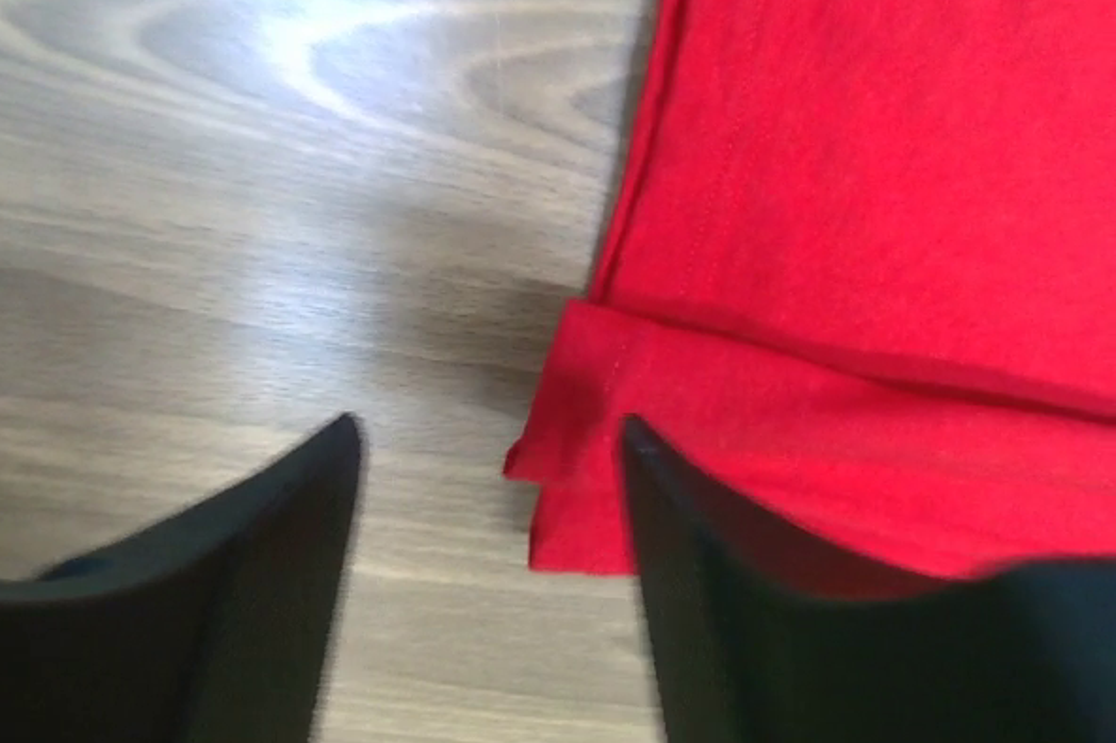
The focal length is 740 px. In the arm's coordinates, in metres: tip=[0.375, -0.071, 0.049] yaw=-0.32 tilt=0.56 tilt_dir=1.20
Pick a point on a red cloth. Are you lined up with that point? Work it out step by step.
Red cloth: pixel (849, 300)
Spot straight below the gripper: (490, 362)
Offset right in the image: about 0.087 m
Offset up in the image: about 0.015 m
Image right, in the arm's axes = (cos(yaw), sin(yaw)) = (cos(-0.32), sin(-0.32)) = (0.949, -0.315)
Image up, in the arm's axes = (-sin(yaw), cos(yaw)) = (0.315, 0.949)
Move = offset right * image right + offset up * image up = 0.087 * (0.949, -0.315) + 0.015 * (0.315, 0.949) = (0.087, -0.013) m
Goal = tip + move = (0.375, -0.071) + (0.087, -0.013) = (0.462, -0.084) m
Distance to move = sqrt(0.087^2 + (-0.013)^2) = 0.088 m
Lined up (within 0.02 m)? 0.088 >= 0.02, so no
